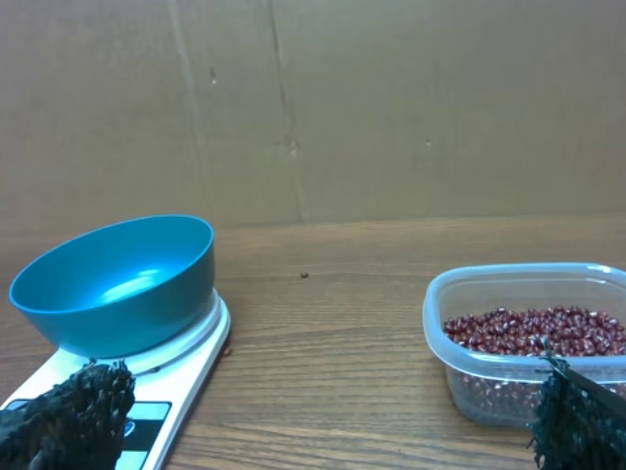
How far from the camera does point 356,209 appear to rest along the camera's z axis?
24.82 inches

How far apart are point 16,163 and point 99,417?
0.79m

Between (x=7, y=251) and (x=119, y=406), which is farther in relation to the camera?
(x=7, y=251)

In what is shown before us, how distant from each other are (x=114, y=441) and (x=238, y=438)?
24.4 centimetres

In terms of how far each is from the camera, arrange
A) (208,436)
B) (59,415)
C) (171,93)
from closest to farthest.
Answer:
(59,415) < (208,436) < (171,93)

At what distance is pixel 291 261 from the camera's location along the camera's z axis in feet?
1.80

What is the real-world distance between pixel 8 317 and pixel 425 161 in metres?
0.56

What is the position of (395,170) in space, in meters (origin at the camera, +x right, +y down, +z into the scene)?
(0.118, -0.091, 0.593)

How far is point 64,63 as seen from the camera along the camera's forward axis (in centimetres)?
63.2

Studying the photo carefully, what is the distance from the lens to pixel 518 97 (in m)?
0.52

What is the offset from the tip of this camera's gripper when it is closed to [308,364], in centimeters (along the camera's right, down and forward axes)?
(-0.9, 7.9, 27.5)

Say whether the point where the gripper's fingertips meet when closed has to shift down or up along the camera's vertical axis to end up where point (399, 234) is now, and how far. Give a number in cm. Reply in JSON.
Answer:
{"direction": "up", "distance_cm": 3.5}

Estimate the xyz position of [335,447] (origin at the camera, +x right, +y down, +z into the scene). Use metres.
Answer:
(0.016, 0.147, 0.293)

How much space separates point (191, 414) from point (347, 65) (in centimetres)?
44.1

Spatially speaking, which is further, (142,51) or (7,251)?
(7,251)

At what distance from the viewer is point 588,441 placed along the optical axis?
0.08 m

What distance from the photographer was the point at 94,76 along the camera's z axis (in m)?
0.63

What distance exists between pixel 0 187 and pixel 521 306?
2.727 feet

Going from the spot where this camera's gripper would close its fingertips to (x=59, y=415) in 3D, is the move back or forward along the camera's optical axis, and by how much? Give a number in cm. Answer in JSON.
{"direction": "back", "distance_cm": 1.8}

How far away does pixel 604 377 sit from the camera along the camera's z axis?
0.752 ft

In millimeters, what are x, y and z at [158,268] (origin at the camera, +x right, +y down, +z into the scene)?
(-164, 35, 462)

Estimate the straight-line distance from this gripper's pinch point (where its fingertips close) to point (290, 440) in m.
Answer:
0.24

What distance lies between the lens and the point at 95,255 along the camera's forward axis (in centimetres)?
44.2

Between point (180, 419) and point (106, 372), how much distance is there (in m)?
0.26

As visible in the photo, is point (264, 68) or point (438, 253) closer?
point (438, 253)

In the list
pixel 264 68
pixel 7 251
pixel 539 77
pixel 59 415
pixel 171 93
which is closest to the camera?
pixel 59 415

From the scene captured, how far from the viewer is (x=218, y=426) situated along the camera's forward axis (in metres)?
0.33
